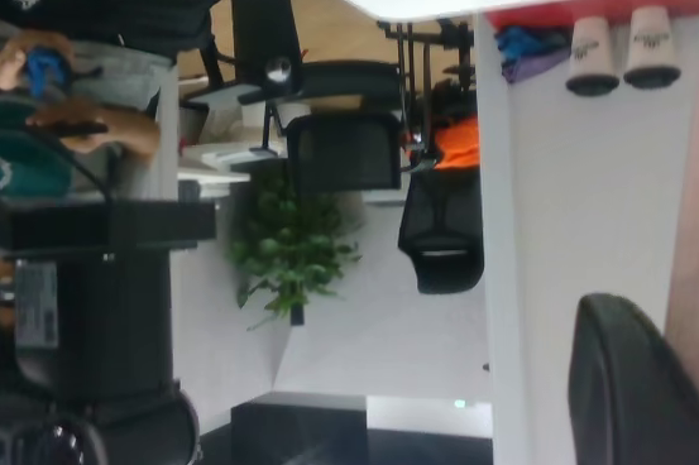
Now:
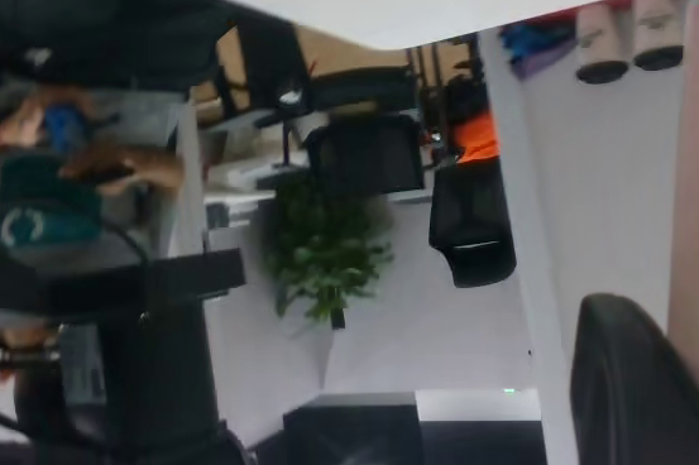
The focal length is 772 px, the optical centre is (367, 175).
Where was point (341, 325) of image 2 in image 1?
[300, 322]
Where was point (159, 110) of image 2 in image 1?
[143, 71]
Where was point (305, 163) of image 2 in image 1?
[283, 151]
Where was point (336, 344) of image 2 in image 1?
[293, 341]
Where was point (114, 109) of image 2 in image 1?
[97, 63]
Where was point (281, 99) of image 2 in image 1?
[268, 75]
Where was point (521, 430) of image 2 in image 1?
[469, 445]
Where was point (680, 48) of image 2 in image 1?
[673, 69]
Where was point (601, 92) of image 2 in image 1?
[589, 105]
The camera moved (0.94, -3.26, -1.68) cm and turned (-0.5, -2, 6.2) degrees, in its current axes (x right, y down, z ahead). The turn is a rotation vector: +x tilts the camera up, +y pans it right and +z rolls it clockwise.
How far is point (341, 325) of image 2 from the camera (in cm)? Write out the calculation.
In image 1: (300, 322)
Lens distortion: small
With the camera's turn undone = (300, 322) rotated by (0.5, 2, -6.2) degrees = (343, 320)
Shift in y = 320 - 325 = -5 px, too small to triangulate
Depth ≈ 413.1 cm
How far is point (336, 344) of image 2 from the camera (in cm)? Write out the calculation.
In image 1: (293, 341)
Lens distortion: small
With the camera's turn undone = (293, 341) rotated by (0.5, 2, -6.2) degrees = (338, 339)
Shift in y = 339 - 344 = -5 px, too small to triangulate
Depth ≈ 415.2 cm
